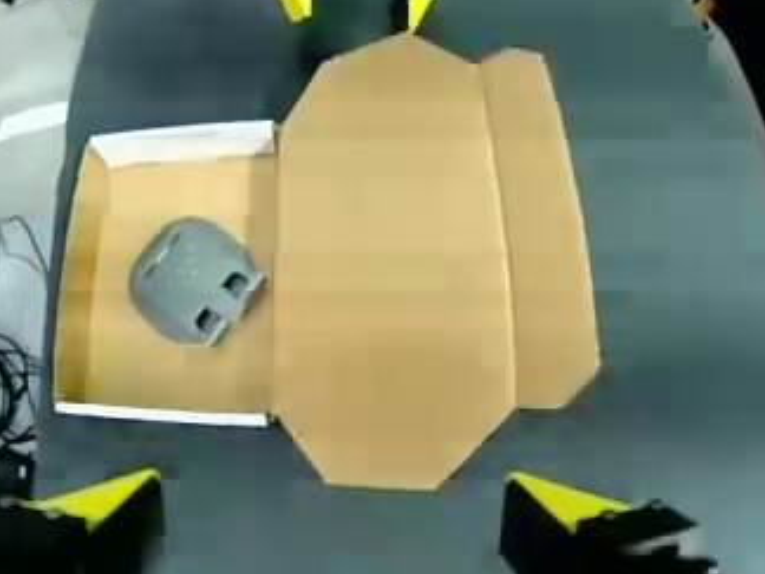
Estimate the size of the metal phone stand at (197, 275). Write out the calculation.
Actual size ≈ 8.3 cm
Edges: (154, 327), (232, 236)
Size in the image = sqrt((232 - 154)^2 + (327 - 236)^2) = 120 px
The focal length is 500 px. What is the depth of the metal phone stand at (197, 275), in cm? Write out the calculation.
Depth = focal length * actual size / size in the image = 500 * 8.3 / 120 = 34.6 cm
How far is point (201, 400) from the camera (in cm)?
31.9
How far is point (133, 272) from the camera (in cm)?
33.7
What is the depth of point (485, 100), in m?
0.25
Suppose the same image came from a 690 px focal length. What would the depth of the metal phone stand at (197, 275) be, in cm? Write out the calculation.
Depth = focal length * actual size / size in the image = 690 * 8.3 / 120 = 47.7 cm
